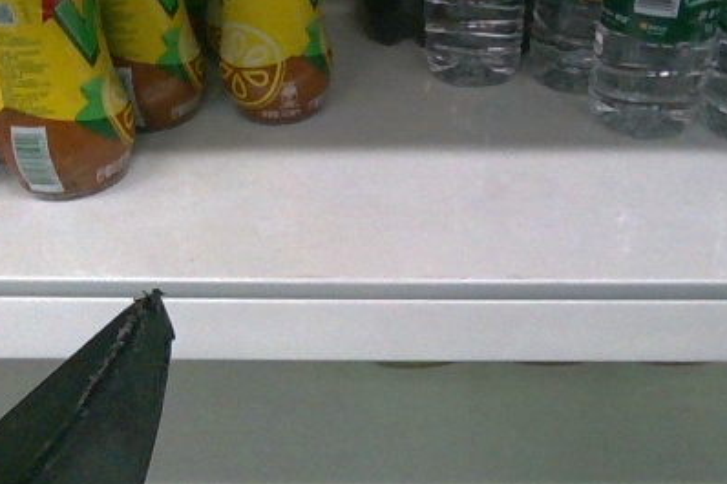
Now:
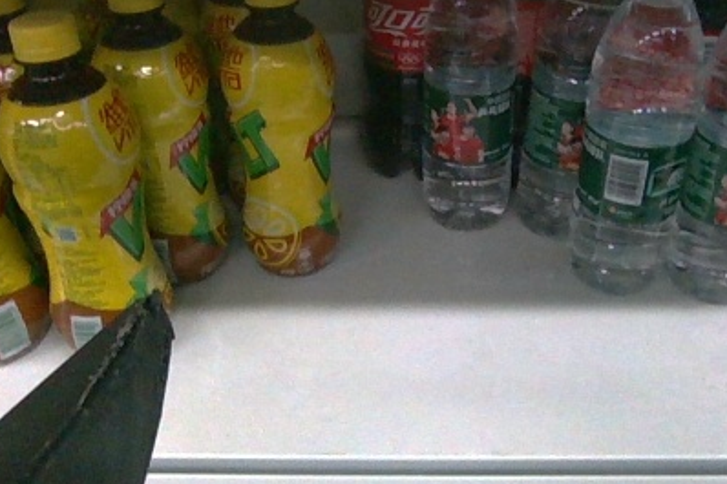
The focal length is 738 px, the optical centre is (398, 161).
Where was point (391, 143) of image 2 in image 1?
[390, 0]
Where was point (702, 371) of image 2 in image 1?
out of view
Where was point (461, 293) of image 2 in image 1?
[468, 138]
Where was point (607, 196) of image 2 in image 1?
[638, 9]
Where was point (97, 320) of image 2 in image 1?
[42, 132]
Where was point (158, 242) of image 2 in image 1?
[120, 69]
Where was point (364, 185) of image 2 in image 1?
[359, 48]
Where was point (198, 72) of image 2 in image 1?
out of view
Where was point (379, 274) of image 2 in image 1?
[374, 123]
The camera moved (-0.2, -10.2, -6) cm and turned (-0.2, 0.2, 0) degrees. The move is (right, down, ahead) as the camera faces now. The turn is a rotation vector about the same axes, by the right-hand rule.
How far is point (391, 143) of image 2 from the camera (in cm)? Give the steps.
Same point in image 1: (390, 0)
Lens distortion: small
Without the rotation = (390, 0) rotated by (0.2, -0.2, 0) degrees = (387, -3)
Shift in y = -3 - 143 = -146 px
Pixels from centre = -3 - 161 = -164 px
Depth = (focal length · move down - pixels from centre · move ahead) / shift = (738 · (-10.2) - (-164) · (-6)) / (-146) = (-7527.6 - 984) / (-146) = -8511.6 / (-146) = 58.3 cm
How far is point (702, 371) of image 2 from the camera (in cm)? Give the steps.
Same point in image 1: out of view, so can't triangulate
Depth ≈ 42.6 cm
